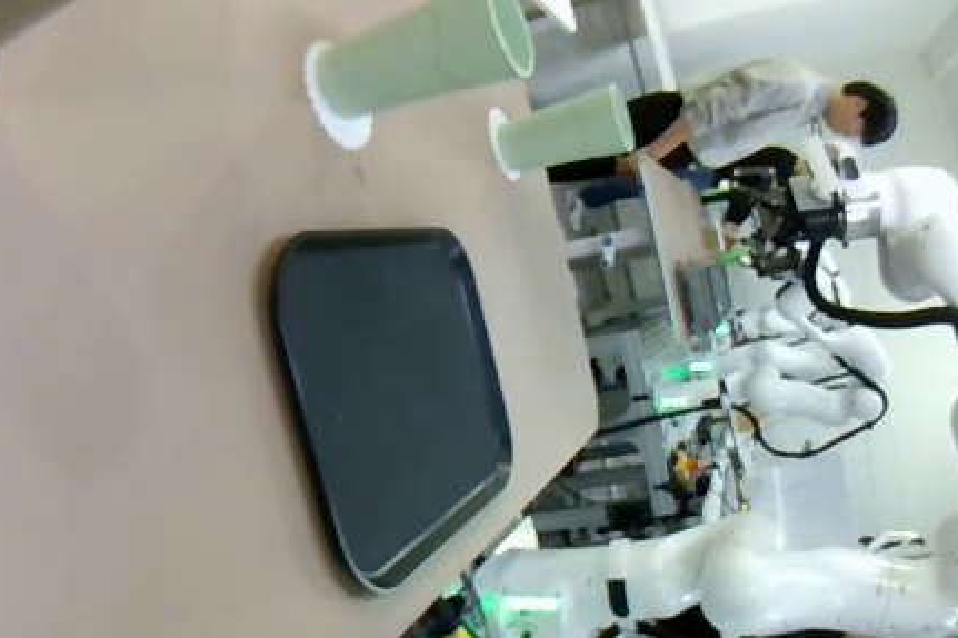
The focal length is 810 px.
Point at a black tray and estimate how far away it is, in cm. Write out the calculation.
Pixel: (378, 325)
Opposite edges: (356, 232), (433, 550)
Size in pixels = sqrt((433 - 356)**2 + (550 - 232)**2) = 327 px
Real size ~ 26.1 cm
Depth = focal length * real size / size in pixels = 810 * 26.1 / 327 = 64.7 cm
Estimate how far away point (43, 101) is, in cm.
33.7
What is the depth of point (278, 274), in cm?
50.6
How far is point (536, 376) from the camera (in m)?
0.976
